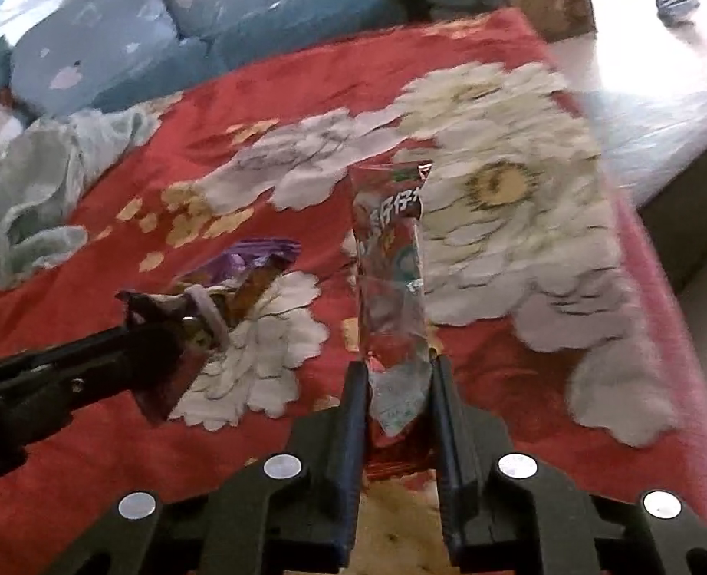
The 3D distance between pixel (151, 235) and pixel (651, 209) comes to 49.0 cm.
The segment joining pixel (386, 112) and pixel (340, 98) has a length of 7.7 cm.
Pixel (507, 216) lies at roughly 23.3 cm from the camera.
Measured in 3D, the distance from pixel (507, 216) to pixel (42, 8) is 300.5 cm.
